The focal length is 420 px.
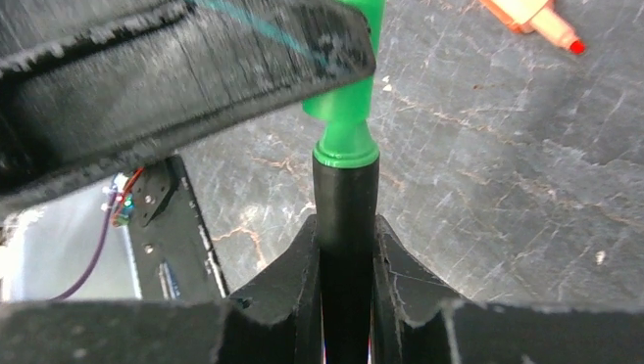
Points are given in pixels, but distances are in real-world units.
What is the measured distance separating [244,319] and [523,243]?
0.626ft

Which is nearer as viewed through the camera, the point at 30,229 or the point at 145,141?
the point at 145,141

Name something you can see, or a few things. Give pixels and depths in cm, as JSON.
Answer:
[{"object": "black-and-green marker", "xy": [347, 223], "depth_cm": 10.3}]

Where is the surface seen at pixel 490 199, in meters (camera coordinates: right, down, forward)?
(0.088, 0.009, 0.215)

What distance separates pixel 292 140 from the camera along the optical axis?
1.116 ft

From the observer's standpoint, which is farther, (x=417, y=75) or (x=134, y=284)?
(x=134, y=284)

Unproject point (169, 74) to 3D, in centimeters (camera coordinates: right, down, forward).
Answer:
(-2.9, -2.1, 8.4)

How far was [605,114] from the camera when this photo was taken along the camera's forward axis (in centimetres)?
18.5

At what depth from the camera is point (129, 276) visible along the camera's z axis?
486 mm

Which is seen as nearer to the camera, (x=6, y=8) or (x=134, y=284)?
(x=6, y=8)

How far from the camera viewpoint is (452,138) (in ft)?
0.783

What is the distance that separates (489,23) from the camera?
237 millimetres

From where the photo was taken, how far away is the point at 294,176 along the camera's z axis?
12.97 inches

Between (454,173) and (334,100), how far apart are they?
159mm

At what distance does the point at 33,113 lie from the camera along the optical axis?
0.086m

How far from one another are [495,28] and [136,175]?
415 mm

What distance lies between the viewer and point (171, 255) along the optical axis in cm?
43.2

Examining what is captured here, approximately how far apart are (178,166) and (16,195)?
15.54 inches
